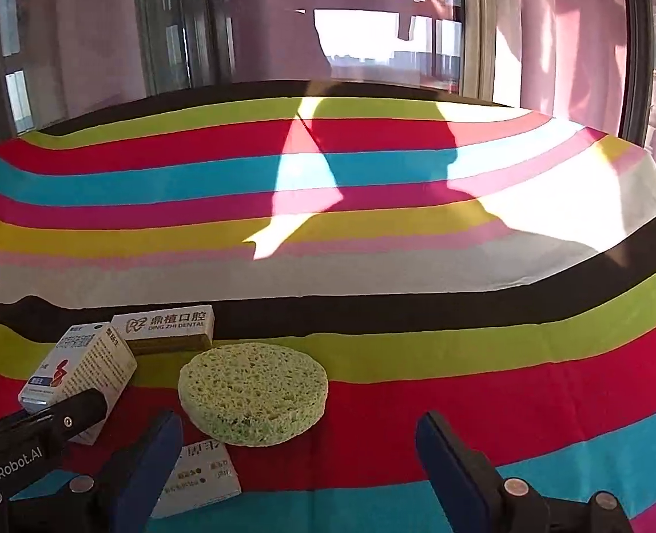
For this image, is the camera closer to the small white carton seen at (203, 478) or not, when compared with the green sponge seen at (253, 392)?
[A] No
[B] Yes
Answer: B
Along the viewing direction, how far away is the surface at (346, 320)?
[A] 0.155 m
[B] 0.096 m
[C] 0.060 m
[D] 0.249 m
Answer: D
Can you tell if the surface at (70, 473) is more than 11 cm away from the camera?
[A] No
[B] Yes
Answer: B
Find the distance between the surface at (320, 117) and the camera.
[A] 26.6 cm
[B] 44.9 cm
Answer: B
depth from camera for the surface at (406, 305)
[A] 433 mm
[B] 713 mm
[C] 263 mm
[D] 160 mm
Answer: C
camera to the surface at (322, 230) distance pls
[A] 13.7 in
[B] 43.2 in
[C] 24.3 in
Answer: A
